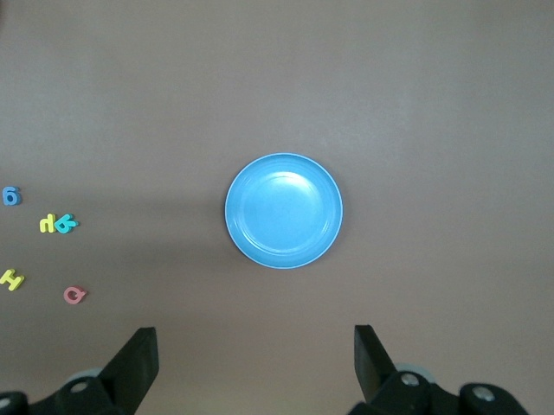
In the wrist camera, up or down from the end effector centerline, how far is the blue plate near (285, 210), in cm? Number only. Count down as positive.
-0.8
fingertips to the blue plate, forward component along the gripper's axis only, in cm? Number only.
42.1
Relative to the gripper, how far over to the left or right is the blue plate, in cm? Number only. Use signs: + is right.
2.6
